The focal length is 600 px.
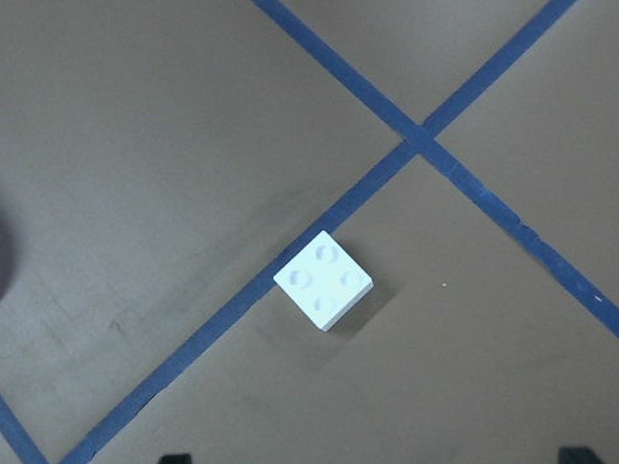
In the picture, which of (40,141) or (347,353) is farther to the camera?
(40,141)

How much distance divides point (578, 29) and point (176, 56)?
0.21 meters

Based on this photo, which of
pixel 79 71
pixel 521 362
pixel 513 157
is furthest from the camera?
pixel 79 71

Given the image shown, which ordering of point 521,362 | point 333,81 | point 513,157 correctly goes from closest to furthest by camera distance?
point 521,362, point 513,157, point 333,81

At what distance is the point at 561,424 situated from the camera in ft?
0.83

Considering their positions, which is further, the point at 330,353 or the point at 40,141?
the point at 40,141

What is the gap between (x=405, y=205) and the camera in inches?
11.30

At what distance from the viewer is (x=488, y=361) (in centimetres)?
26.4

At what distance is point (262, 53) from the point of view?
0.32 metres

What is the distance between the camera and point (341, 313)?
0.27m

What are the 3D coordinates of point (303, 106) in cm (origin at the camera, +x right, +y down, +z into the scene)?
(-0.3, -6.4, 30.7)

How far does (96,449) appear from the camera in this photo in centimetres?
28.1

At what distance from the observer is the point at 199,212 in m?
0.30

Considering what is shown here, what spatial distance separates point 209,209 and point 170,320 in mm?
58

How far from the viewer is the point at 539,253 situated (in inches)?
10.71

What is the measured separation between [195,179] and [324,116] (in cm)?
7.2

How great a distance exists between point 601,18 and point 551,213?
10.4 cm

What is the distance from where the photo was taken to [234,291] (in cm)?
28.9

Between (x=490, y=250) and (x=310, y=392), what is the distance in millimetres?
106

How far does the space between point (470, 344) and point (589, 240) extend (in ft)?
0.24

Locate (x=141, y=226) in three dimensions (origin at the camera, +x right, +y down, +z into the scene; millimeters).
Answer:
(-84, -3, 304)

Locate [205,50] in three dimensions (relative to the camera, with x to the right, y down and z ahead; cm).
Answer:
(-5.5, -9.6, 32.3)

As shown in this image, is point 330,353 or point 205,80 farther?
point 205,80
